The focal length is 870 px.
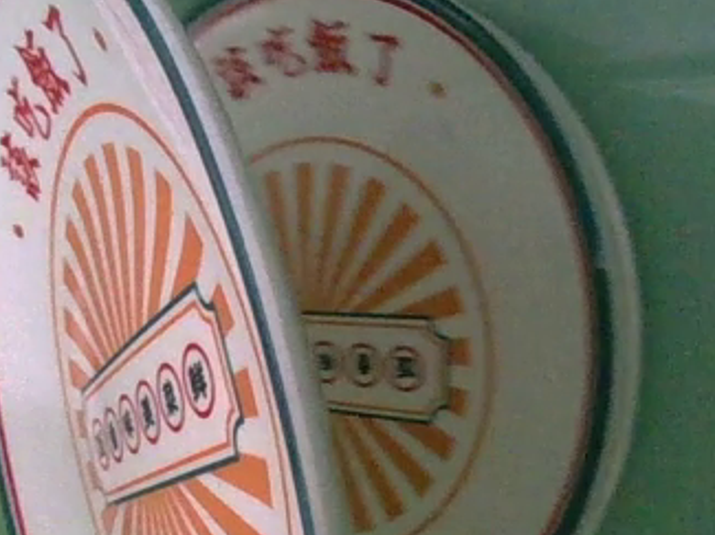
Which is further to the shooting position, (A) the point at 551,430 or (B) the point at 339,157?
(B) the point at 339,157

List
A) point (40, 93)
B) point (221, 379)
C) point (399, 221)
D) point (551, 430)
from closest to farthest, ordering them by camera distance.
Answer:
1. point (221, 379)
2. point (40, 93)
3. point (551, 430)
4. point (399, 221)

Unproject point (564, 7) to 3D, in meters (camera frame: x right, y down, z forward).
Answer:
(0.047, -0.058, 0.205)

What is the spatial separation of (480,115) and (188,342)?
8.8cm

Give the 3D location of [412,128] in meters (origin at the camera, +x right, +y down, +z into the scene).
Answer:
(0.013, -0.031, 0.204)

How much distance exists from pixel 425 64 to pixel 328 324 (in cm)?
7.1

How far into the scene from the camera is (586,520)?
7.03 inches

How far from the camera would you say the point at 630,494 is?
196 mm

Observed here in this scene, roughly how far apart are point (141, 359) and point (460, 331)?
0.262 feet

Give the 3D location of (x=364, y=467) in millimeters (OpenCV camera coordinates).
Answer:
(2, 52, 222)

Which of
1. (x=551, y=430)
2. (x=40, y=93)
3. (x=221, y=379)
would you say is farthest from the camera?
(x=551, y=430)

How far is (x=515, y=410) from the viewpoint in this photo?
0.191 meters

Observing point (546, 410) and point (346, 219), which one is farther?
point (346, 219)

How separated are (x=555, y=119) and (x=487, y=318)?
4.6cm

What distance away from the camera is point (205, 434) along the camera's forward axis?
0.132 meters

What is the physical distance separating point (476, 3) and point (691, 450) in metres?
0.116

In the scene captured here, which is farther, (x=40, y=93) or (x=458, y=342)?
(x=458, y=342)

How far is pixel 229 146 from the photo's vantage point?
0.081 meters

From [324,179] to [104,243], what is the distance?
0.260 ft

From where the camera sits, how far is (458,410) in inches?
8.01

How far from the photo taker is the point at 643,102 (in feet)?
0.637

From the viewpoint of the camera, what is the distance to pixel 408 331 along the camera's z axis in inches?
8.35

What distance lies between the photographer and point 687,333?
18.8 centimetres
